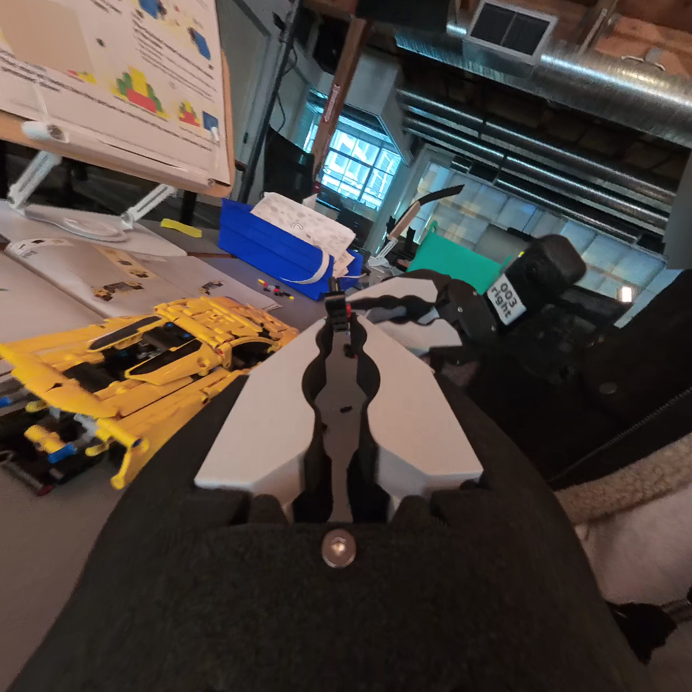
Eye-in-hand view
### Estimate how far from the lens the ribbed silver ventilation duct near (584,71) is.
252.4 centimeters

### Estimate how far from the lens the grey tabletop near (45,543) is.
13.8 centimeters

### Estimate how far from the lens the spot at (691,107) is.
234.3 centimeters

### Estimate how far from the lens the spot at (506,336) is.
29.0 centimeters

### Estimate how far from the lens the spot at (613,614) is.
19.7 centimeters

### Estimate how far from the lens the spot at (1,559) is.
12.8 centimeters

